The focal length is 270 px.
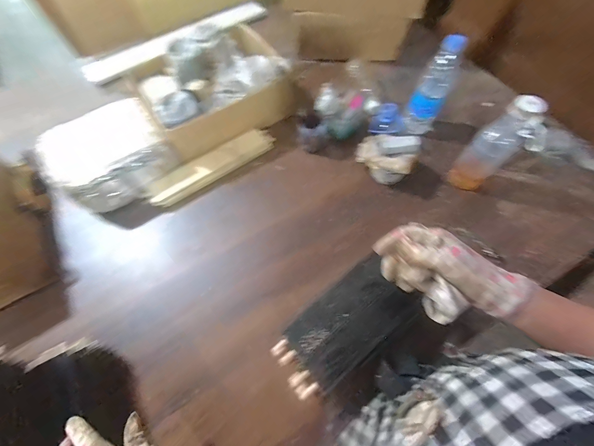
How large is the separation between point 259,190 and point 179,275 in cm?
25.7

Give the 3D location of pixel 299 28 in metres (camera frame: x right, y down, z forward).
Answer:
(0.007, -0.553, 0.763)

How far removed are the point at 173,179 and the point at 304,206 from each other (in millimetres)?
302

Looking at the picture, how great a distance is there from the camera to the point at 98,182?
54.7cm

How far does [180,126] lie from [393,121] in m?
0.46

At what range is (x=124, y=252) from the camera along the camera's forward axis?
0.56 metres

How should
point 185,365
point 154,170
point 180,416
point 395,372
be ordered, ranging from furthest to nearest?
point 154,170 > point 185,365 > point 180,416 > point 395,372

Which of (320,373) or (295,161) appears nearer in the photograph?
(320,373)

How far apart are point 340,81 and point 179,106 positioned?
17.34 inches

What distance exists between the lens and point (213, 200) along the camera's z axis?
0.63m

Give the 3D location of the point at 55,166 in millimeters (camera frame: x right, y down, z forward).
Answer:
(-488, -115, 541)

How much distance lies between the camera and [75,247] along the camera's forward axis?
555mm

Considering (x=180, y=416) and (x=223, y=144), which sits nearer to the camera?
(x=180, y=416)

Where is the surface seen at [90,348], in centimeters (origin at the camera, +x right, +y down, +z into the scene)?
(-33.8, 20.6, 43.8)

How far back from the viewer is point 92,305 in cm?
50.6

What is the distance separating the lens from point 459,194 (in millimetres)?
578

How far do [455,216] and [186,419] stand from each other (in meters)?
0.63

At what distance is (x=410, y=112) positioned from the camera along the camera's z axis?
0.63m

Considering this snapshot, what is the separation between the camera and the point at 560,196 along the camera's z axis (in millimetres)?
592

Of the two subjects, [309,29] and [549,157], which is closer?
[549,157]

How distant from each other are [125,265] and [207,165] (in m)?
0.27

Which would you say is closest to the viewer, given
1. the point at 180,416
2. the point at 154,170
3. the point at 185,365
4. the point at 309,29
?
the point at 180,416

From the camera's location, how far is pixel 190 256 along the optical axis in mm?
587
